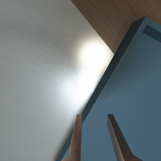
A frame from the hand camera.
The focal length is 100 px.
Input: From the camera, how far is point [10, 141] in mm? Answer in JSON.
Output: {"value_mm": 173}
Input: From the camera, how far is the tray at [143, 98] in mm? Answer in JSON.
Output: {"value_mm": 123}
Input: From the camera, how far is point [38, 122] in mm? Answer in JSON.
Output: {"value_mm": 154}
